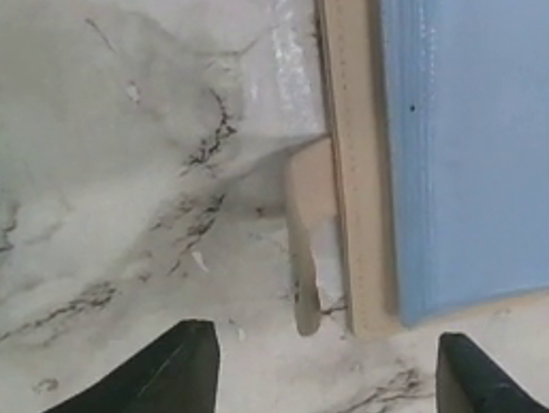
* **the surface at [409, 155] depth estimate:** 20 cm
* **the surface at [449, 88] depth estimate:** 20 cm
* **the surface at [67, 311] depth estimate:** 21 cm
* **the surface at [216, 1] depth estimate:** 19 cm
